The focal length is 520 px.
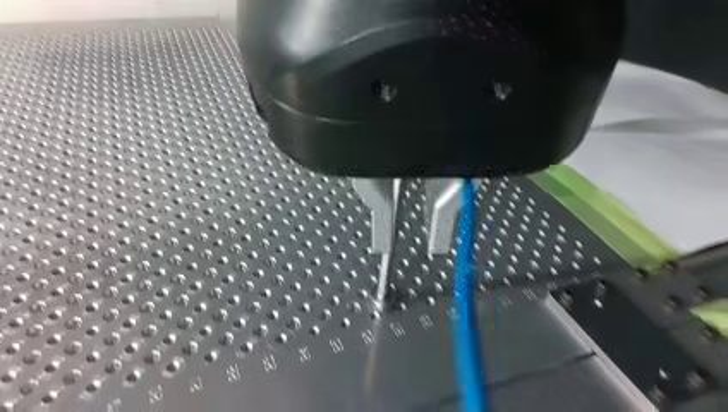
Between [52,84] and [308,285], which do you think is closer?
[308,285]

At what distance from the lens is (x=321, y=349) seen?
0.305 meters

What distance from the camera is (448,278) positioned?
1.185 feet

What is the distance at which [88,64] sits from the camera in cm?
61.0

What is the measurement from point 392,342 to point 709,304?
0.227 m

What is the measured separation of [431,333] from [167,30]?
615mm

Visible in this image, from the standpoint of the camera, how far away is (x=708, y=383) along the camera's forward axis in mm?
304

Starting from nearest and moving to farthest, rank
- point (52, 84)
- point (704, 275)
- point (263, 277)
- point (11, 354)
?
1. point (11, 354)
2. point (263, 277)
3. point (704, 275)
4. point (52, 84)

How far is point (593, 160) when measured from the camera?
1.702 ft

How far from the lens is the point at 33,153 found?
1.475ft

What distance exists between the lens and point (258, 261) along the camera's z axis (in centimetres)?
36.1

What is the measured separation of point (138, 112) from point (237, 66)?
15.9cm

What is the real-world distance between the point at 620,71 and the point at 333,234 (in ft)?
1.975

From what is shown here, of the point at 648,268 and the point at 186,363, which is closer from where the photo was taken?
the point at 186,363

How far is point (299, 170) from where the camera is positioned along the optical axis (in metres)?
0.460

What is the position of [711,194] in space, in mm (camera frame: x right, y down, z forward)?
(316, -25, 484)

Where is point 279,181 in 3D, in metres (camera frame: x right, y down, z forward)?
(-0.078, -0.035, 0.444)

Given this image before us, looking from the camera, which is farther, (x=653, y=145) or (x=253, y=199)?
(x=653, y=145)

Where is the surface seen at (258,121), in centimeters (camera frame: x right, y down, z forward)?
(-11.3, -10.3, 52.8)

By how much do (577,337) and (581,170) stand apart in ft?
0.733

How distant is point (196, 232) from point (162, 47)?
1.309 feet

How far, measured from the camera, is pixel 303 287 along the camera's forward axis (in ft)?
1.128

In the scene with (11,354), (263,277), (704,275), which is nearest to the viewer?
(11,354)
